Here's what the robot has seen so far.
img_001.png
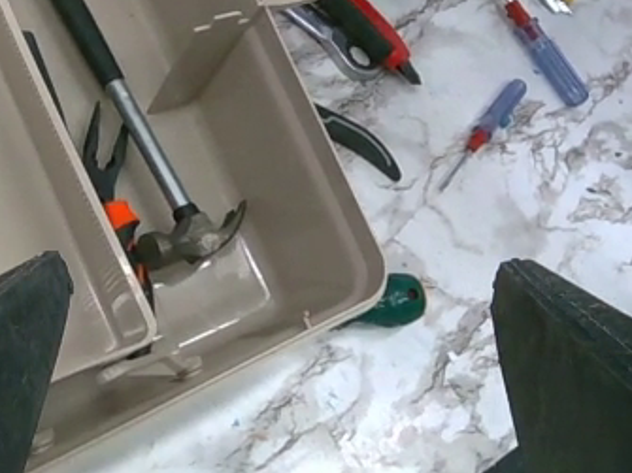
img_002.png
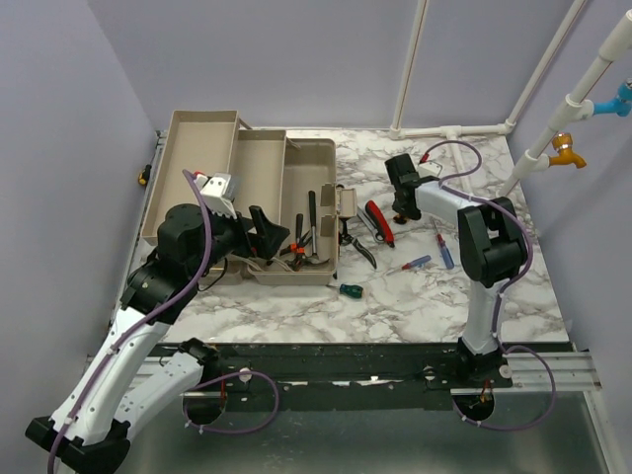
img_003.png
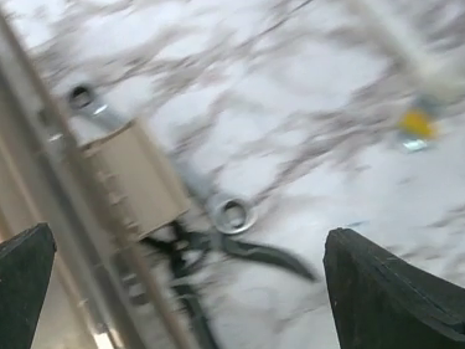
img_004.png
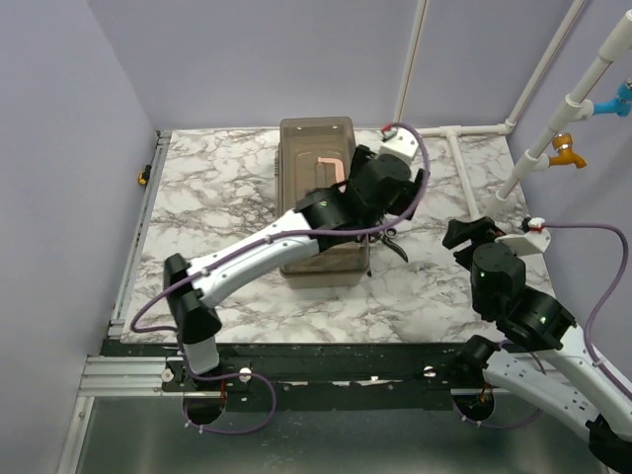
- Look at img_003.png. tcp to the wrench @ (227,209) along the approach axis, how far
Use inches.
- Approx. 7.7 inches
